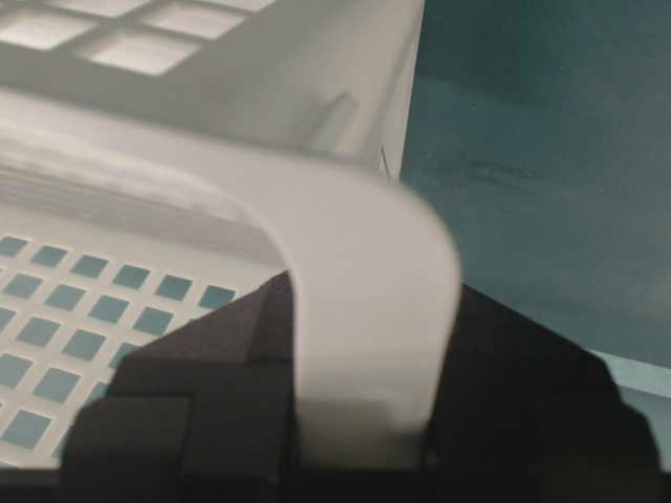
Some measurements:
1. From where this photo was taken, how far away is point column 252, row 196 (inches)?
3.0 inches
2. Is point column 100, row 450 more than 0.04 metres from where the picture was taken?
Yep
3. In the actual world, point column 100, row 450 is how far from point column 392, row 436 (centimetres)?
3.8 centimetres
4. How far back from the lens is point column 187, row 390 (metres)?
0.091 metres
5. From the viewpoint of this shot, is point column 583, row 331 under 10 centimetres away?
Nope
